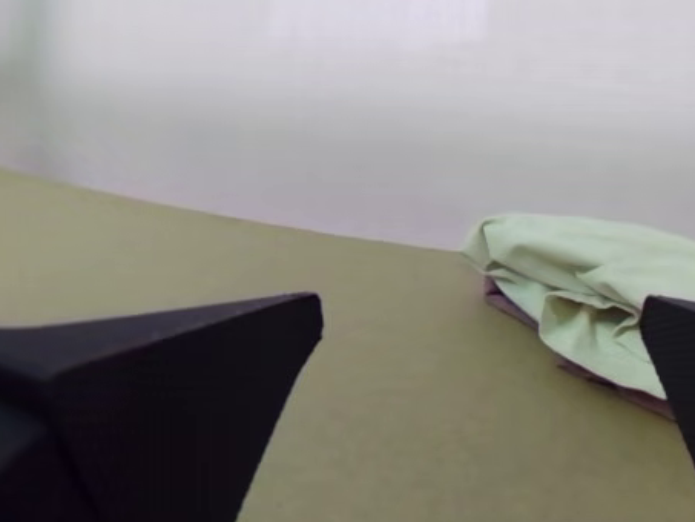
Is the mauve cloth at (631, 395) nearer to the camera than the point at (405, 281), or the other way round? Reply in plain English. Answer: Between the point at (405, 281) and the mauve cloth at (631, 395), the one closer to the camera is the mauve cloth at (631, 395).
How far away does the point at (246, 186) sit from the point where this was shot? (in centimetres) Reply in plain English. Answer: The point at (246, 186) has a depth from the camera of 71.7 centimetres.
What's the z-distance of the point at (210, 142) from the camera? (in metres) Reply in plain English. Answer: From the lens, the point at (210, 142) is about 0.714 metres away.
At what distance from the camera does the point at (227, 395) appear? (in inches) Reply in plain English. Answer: The point at (227, 395) is at a depth of 3.3 inches.
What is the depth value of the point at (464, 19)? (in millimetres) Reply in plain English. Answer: In this image, the depth of the point at (464, 19) is roughly 552 millimetres.
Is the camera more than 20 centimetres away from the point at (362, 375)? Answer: yes
